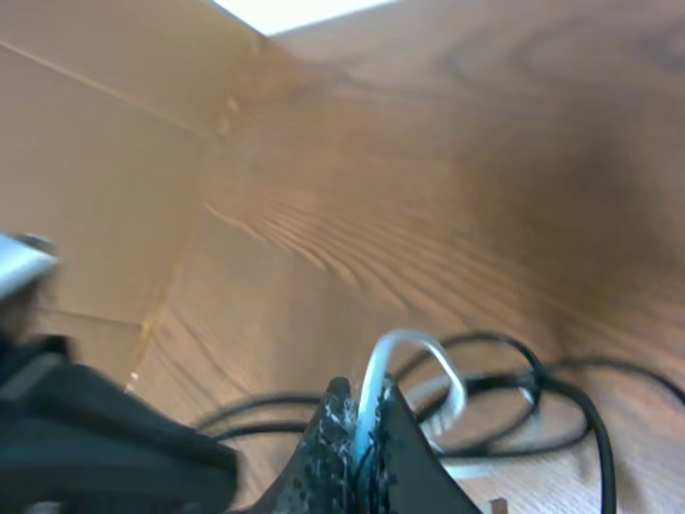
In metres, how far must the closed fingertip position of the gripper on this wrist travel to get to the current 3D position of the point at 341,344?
0.392

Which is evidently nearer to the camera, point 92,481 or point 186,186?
point 92,481

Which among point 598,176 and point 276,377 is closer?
point 598,176

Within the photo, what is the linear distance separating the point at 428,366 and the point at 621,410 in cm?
15.0

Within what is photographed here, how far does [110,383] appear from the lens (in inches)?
7.43

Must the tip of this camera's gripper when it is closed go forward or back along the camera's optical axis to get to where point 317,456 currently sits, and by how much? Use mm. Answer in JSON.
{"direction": "back", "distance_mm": 29}

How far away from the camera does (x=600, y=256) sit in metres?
0.313

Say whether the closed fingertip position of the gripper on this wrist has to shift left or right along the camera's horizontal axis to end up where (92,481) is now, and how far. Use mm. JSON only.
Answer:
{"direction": "left", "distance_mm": 85}

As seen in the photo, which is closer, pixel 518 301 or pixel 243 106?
pixel 518 301

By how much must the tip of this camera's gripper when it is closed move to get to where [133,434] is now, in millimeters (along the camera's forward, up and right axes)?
(80, -32, -80)

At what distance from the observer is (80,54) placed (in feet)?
2.423

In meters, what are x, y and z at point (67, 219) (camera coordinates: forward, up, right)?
(0.779, 0.064, -0.461)

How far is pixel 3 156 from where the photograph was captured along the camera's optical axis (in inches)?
28.08

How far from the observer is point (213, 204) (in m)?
0.833

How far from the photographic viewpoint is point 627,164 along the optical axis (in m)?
0.315

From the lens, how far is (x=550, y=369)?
31.8 centimetres

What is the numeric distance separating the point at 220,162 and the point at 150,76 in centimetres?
18.3

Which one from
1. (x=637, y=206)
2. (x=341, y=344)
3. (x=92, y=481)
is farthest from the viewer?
(x=341, y=344)

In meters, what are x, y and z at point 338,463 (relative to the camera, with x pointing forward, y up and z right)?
(0.067, -0.030, 0.000)

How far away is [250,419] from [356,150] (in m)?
0.352

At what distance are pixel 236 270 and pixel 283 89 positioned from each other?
30.3cm

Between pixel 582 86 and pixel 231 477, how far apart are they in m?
0.363

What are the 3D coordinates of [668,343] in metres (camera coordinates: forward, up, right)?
(0.270, -0.051, 0.194)

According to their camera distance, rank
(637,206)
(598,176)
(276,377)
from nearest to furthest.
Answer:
(637,206)
(598,176)
(276,377)

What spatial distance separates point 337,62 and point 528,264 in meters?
0.430

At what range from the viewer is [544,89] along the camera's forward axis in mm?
380

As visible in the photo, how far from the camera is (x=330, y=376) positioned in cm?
48.4
